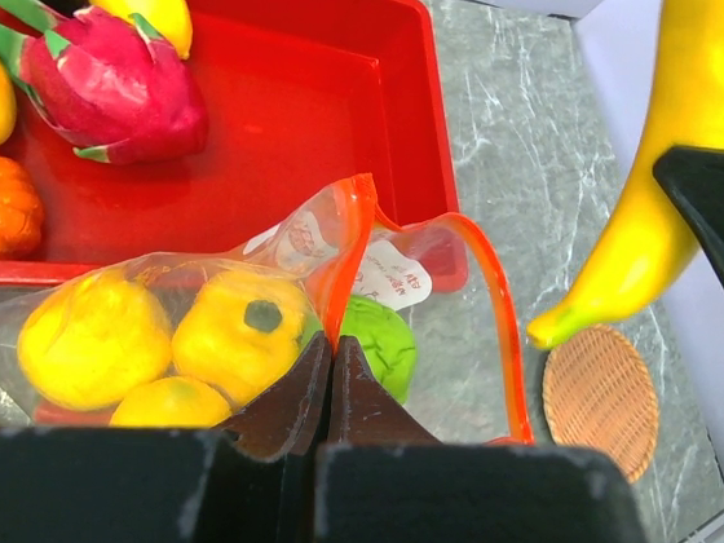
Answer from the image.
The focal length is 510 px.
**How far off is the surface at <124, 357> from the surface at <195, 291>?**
5.4 centimeters

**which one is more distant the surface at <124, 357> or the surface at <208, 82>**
the surface at <208, 82>

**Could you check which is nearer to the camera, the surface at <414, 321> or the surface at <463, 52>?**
the surface at <414, 321>

